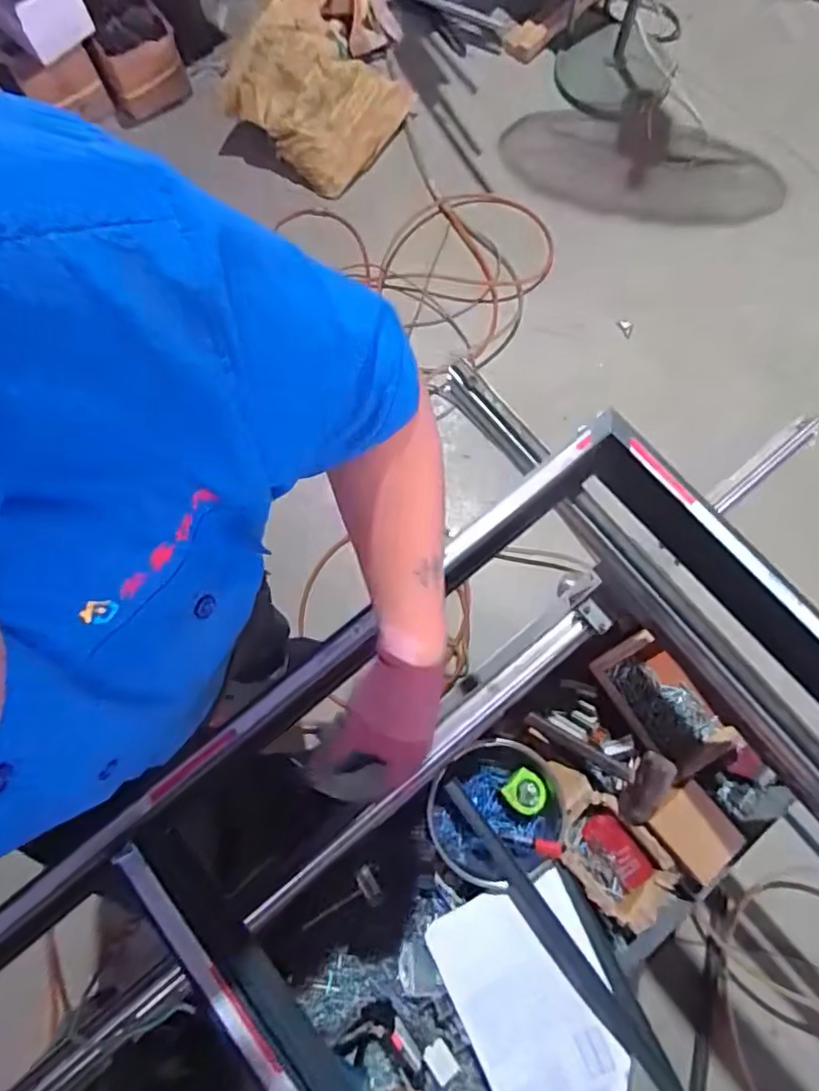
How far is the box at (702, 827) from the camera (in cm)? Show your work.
Edges: (667, 800), (727, 867)
Actual span ≈ 14.4 cm
Apparent span = √((727 - 667)² + (867 - 800)²) = 90 px
Focal length ≈ 580 px
Depth = focal length × actual span / apparent span = 580 × 14.4 / 90 = 92.8 cm
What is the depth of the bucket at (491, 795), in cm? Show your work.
Edges: (494, 738), (494, 893)
Actual span ≈ 25.2 cm
Apparent span = 893 - 738 = 155 px
Depth = focal length × actual span / apparent span = 580 × 25.2 / 155 = 94.3 cm
